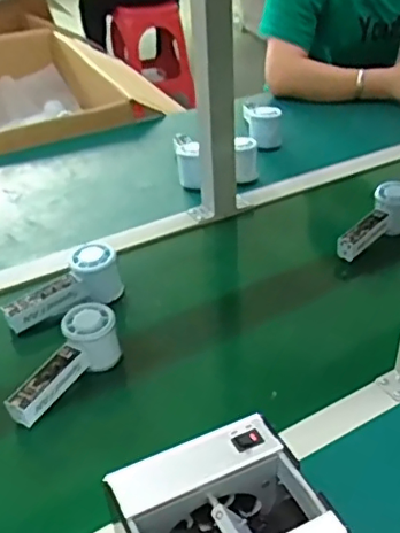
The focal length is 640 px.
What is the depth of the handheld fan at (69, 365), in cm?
70.5
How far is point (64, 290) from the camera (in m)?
0.78
